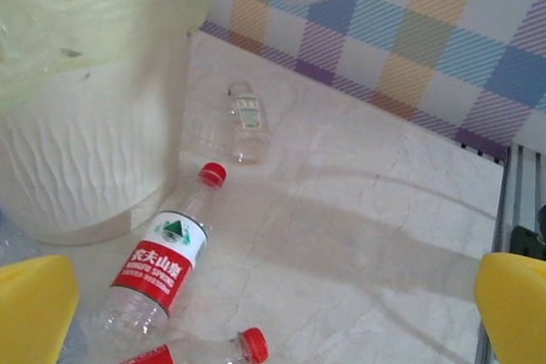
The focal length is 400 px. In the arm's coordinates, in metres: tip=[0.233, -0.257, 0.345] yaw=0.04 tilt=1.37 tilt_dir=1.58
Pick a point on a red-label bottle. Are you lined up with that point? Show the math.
Red-label bottle: at (157, 266)
Spot straight below the gripper: below the picture
Error right in the picture ~ -0.069 m
Error up in the picture ~ 0.159 m
Picture right, in the arm's axes = (cos(yaw), sin(yaw)) = (cos(0.04), sin(0.04)) = (0.999, 0.040)
Picture up, in the arm's axes = (-sin(yaw), cos(yaw)) = (-0.040, 0.999)
Move = error right * picture right + error up * picture up = -0.069 * (0.999, 0.040) + 0.159 * (-0.040, 0.999) = (-0.075, 0.156) m
New position = tip + move = (0.233, -0.257) + (-0.075, 0.156) = (0.158, -0.101) m
Distance to move = sqrt((-0.075)**2 + 0.156**2) = 0.173 m
Lined up (within 0.02 m)? 0.173 >= 0.02, so no
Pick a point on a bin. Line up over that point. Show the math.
Bin: at (65, 125)
Spot straight below the gripper: below the picture
Error right in the picture ~ -0.146 m
Error up in the picture ~ 0.199 m
Picture right, in the arm's axes = (cos(yaw), sin(yaw)) = (cos(0.04), sin(0.04)) = (0.999, 0.040)
Picture up, in the arm's axes = (-sin(yaw), cos(yaw)) = (-0.040, 0.999)
Move = error right * picture right + error up * picture up = -0.146 * (0.999, 0.040) + 0.199 * (-0.040, 0.999) = (-0.154, 0.193) m
New position = tip + move = (0.233, -0.257) + (-0.154, 0.193) = (0.079, -0.064) m
Distance to move = sqrt((-0.154)**2 + 0.193**2) = 0.247 m
Already lined up (within 0.02 m)? 0.247 >= 0.02, so no
